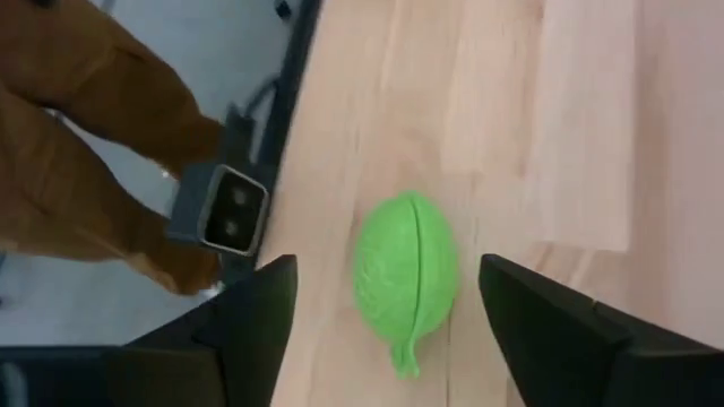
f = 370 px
Q: Please report the distance between the lens and the spot at (83, 328). (Unit: metres)
A: Around 1.22 metres
Q: how far the spot at (89, 327) from the spot at (46, 306)
(Unit: metres)
A: Around 0.24 metres
Q: Check if the spot at (623, 145) is closer to camera than the spot at (218, 17).
A: Yes
Q: Tell me how far into the scene the spot at (46, 306) sits, measured from the camera. (Unit: metres)
A: Around 1.30 metres
Q: Next, the distance between the spot at (413, 51) and the spot at (475, 39). (Unit: metres)
A: Around 0.04 metres
